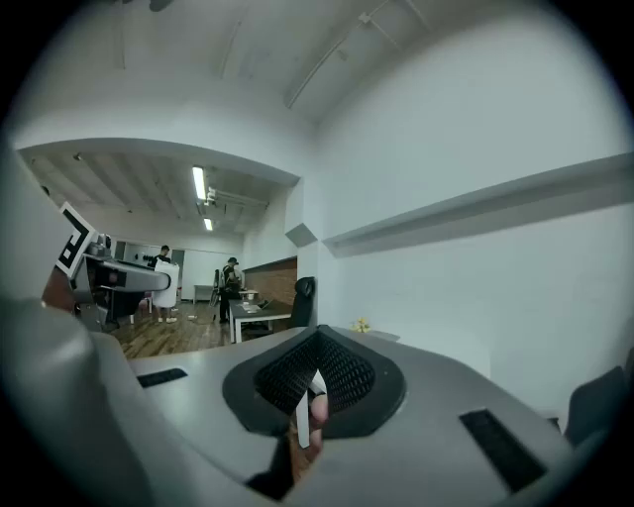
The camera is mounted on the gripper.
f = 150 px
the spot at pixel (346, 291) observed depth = 120.3 centimetres
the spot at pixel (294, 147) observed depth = 139.0 centimetres
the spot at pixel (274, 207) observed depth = 275.4 centimetres
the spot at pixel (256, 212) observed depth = 398.3 centimetres
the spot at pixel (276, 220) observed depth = 255.9 centimetres
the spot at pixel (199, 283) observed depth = 478.3 centimetres
